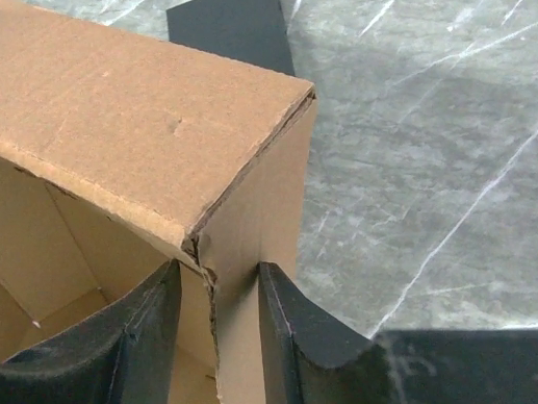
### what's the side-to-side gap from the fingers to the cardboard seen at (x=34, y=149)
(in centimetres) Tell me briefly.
My estimate is 4.7 cm to the left.

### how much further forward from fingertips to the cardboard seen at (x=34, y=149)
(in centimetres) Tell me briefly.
It's 0.6 cm.

